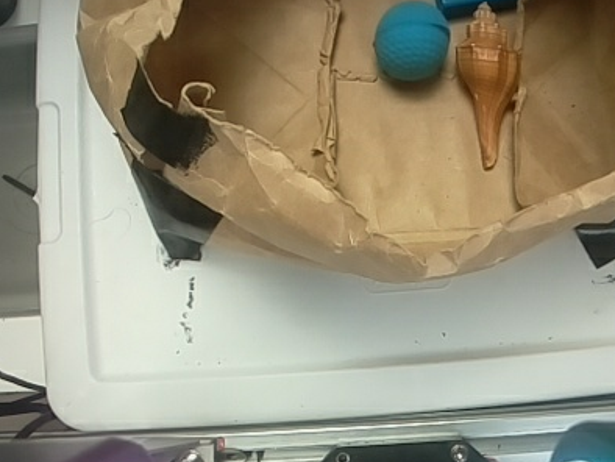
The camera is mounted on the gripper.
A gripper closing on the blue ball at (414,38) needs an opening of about 3.9cm.
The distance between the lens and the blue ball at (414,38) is 25.8cm.
